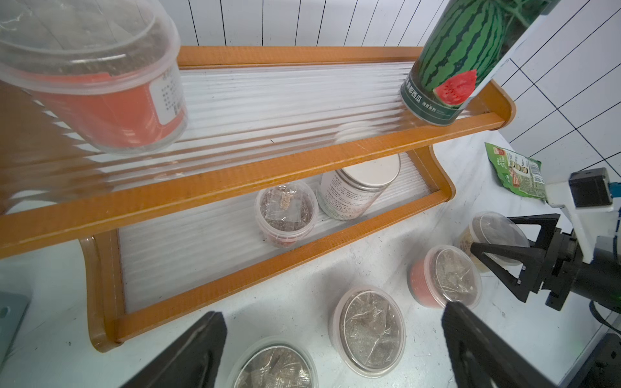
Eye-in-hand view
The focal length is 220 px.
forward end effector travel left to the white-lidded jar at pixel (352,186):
15.9 cm
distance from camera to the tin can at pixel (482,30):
17.2 cm
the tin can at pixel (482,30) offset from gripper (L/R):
right 12.9 cm
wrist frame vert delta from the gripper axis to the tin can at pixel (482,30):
up 11.9 cm
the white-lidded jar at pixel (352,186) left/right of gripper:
right
